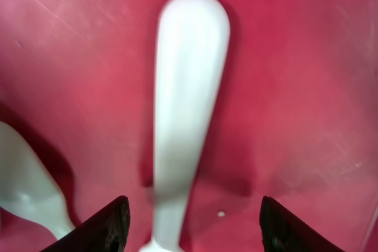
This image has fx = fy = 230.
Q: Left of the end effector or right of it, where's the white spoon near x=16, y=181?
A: left
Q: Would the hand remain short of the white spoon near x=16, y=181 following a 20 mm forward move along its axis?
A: no
